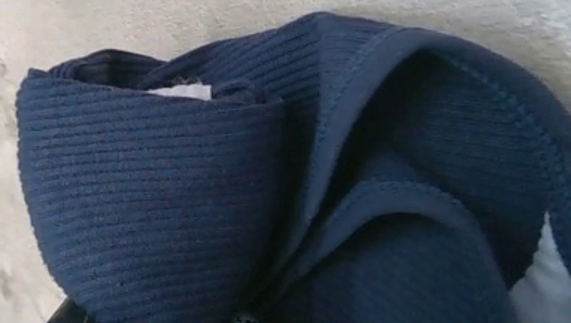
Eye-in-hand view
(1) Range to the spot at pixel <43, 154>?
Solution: About 4.4 in
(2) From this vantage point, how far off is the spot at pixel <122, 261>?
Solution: About 4.2 in
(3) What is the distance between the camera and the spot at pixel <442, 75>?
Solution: About 4.2 in
